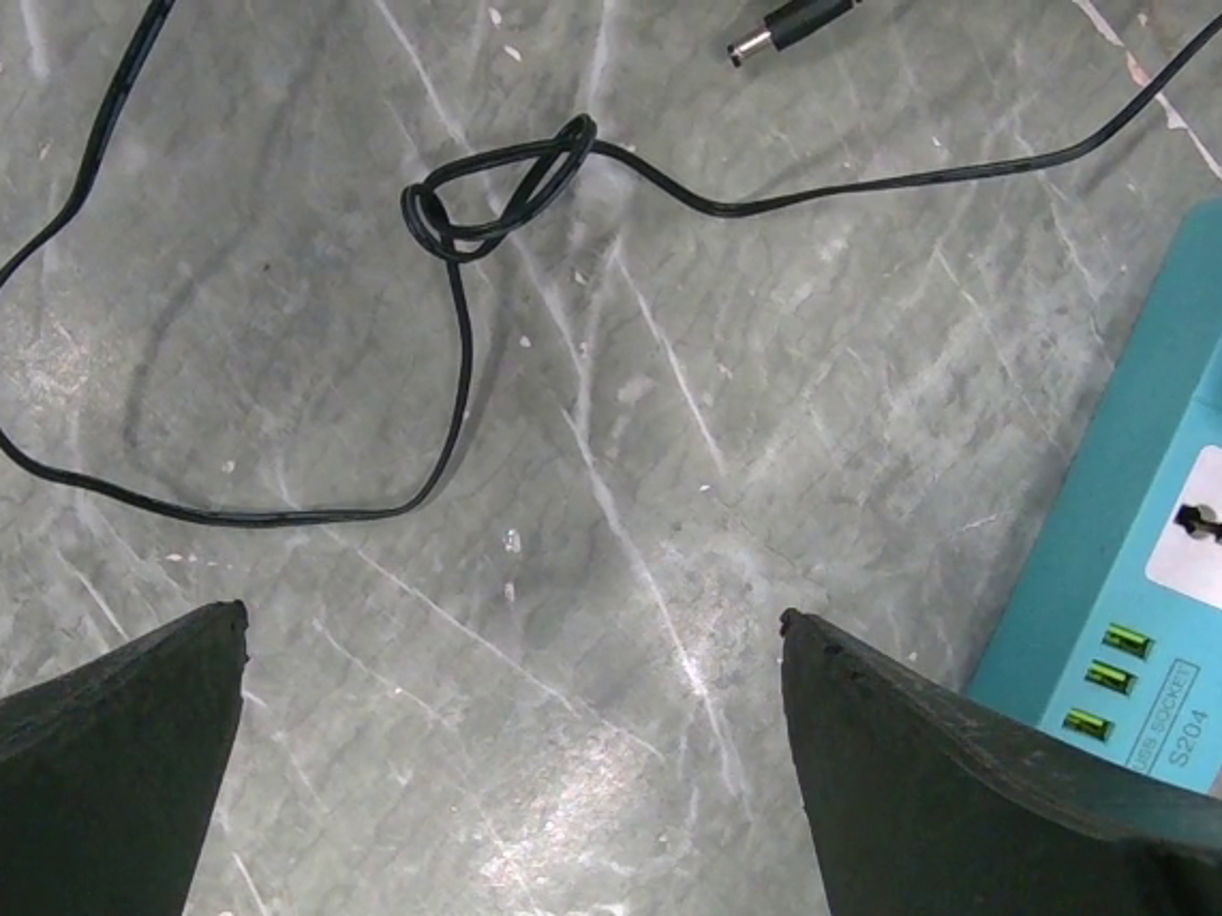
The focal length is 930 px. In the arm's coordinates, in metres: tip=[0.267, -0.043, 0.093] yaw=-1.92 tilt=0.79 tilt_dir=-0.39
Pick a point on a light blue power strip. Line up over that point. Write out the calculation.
Light blue power strip: at (1195, 523)
Where the gripper would land: (509, 553)
Gap right in the image ≈ 0.159 m
Gap up in the image ≈ 0.012 m
Image right, in the arm's axes = (cos(yaw), sin(yaw)) = (cos(-1.92), sin(-1.92)) = (-0.342, -0.940)
Image up, in the arm's axes = (-sin(yaw), cos(yaw)) = (0.940, -0.342)
Move = gap right × image right + gap up × image up = 0.159 × (-0.342, -0.940) + 0.012 × (0.940, -0.342) = (-0.043, -0.154) m
New position = tip + move = (0.267, -0.043) + (-0.043, -0.154) = (0.224, -0.197) m
Length of the move = √((-0.043)² + (-0.154)²) = 0.160 m
Already lined up (within 0.02 m)? 0.160 ≥ 0.02, so no
